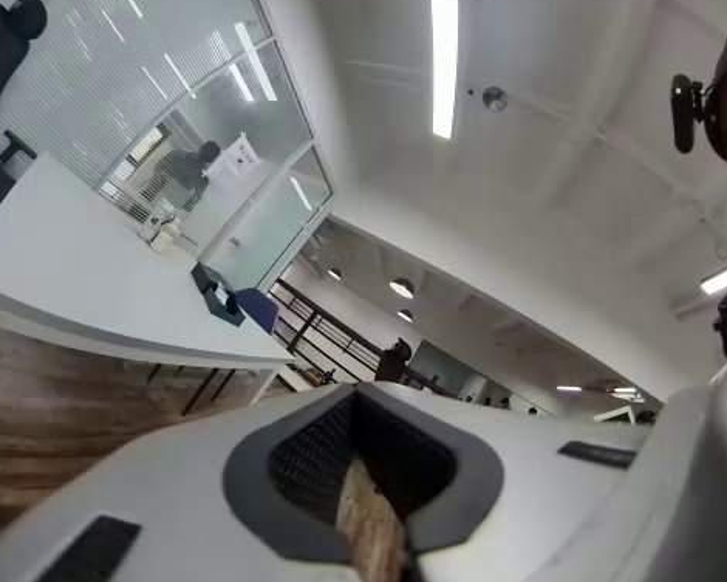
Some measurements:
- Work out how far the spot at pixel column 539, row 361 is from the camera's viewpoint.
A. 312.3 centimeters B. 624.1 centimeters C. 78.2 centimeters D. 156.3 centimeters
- B
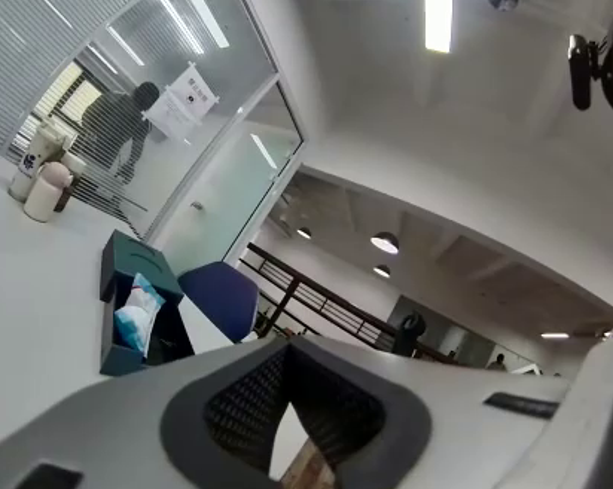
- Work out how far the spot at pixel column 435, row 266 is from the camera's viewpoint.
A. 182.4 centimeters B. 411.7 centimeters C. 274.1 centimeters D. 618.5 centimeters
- D
